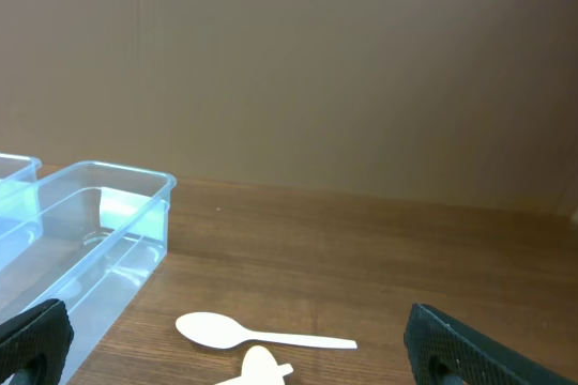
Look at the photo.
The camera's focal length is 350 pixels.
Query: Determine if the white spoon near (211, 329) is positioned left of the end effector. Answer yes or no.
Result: Yes.
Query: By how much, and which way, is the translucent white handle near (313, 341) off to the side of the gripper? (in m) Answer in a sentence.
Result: Lining my fingers up with the translucent white handle near (313, 341) takes a sideways move of 0.069 m to the right.
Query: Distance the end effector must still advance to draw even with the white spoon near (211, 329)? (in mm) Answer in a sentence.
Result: Moving straight along its axis, the tool tip reaches the level of the white spoon near (211, 329) after 159 mm.
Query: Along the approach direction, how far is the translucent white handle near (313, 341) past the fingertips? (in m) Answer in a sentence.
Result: The approach depth from the fingertips to the translucent white handle near (313, 341) is about 0.164 m.
